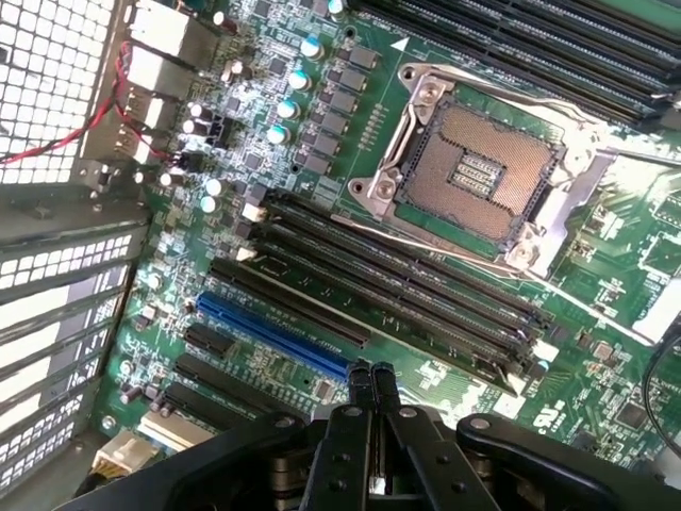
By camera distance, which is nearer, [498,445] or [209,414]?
[498,445]

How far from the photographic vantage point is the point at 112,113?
7.53 inches

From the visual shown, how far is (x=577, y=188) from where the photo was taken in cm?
17.6

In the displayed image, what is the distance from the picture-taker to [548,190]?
0.19 m

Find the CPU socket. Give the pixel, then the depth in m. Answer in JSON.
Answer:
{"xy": [480, 169], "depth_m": 0.192}

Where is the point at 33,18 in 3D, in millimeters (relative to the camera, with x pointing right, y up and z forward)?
(-103, 82, 140)

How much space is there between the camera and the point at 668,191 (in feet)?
0.59

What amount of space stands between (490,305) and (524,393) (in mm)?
50

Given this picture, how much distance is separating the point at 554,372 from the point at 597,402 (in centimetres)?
2.5

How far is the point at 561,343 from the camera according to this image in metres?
0.18

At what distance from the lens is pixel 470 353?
0.655ft

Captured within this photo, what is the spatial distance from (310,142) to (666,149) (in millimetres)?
155

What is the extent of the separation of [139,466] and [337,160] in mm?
208

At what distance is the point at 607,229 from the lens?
0.612 ft

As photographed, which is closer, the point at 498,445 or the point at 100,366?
the point at 498,445

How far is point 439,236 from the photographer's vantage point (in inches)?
7.89

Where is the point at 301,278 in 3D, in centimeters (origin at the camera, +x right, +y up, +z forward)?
(-1.8, -0.9, 20.2)

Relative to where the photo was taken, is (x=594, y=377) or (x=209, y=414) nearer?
(x=594, y=377)
